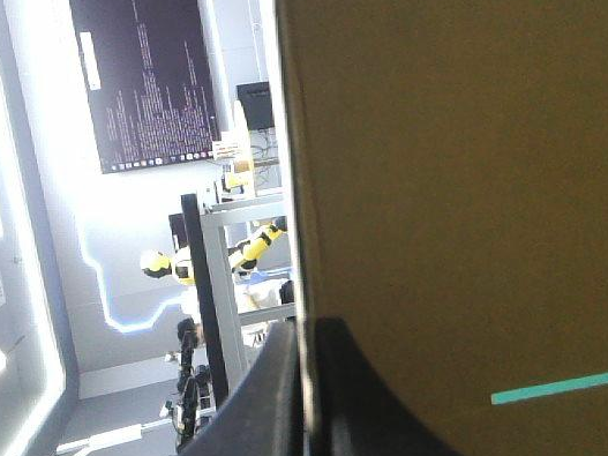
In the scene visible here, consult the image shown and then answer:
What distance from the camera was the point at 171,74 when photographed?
15.728 ft

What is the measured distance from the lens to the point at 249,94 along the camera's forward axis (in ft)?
13.015

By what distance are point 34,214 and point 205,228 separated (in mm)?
3650

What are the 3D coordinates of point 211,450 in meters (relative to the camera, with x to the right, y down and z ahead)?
(-0.012, 0.028, 0.073)

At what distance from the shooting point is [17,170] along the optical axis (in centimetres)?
453.8

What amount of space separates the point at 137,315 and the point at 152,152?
4.798ft

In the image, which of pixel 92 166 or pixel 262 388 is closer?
pixel 262 388

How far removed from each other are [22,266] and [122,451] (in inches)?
66.63

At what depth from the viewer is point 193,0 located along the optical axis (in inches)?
185.25

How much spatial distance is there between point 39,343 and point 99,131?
1.812 metres

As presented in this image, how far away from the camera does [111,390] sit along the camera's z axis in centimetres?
517.9

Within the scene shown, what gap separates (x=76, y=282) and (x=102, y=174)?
0.974 m

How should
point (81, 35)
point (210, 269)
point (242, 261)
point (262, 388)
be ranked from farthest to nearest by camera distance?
point (81, 35) > point (242, 261) > point (210, 269) > point (262, 388)

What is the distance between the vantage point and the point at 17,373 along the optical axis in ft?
14.225

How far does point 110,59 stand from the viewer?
4720 mm

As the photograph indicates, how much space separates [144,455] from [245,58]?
125.50 inches

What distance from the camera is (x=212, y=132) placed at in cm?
492.5

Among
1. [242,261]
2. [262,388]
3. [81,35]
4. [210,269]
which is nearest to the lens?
[262,388]

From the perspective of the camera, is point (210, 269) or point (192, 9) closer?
point (210, 269)

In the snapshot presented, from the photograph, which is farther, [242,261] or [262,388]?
[242,261]

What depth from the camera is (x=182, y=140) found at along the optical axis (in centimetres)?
491.0

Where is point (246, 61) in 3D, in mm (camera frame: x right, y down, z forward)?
(-492, -1420, 4830)

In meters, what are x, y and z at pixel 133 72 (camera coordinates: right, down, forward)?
(-1.429, -1.307, 4.759)
